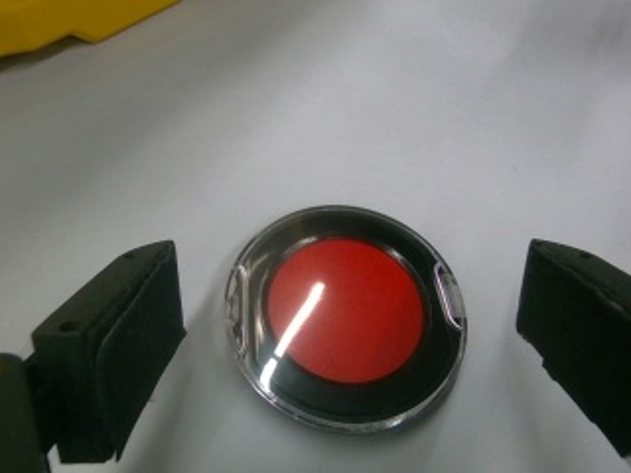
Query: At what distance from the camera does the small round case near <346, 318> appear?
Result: 11.2 centimetres
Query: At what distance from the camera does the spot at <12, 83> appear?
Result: 15.2 centimetres
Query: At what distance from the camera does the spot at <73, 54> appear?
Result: 16.4 centimetres
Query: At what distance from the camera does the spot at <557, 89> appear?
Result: 18.9 centimetres
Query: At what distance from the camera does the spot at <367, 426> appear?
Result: 10.0 centimetres
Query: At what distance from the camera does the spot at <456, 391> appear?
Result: 11.2 centimetres
